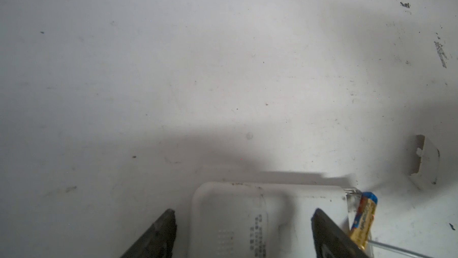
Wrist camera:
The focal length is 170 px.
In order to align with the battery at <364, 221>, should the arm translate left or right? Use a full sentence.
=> For alignment with the battery at <364, 221>, the direction of travel is right.
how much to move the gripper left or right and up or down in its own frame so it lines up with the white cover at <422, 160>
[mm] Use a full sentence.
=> The in-plane displacement from the gripper axis to the white cover at <422, 160> amounts to 181 mm to the right and 23 mm down.
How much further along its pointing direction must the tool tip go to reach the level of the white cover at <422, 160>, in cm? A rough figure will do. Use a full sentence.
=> The fingertips would draw level with the white cover at <422, 160> after a forward move of 7 cm.
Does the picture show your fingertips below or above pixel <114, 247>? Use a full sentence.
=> The fingertips appear above pixel <114, 247> in the picture.
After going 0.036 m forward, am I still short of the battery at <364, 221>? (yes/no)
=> No
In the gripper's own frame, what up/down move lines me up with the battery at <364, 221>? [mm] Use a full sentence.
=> For the arm to point straight at the battery at <364, 221>, its up/down shift in gripper coordinates is 26 mm down.
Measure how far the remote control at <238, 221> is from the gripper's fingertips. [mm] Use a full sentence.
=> The distance from the fingertips to the remote control at <238, 221> is 3 mm.
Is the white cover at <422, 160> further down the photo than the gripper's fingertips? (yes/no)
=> No.
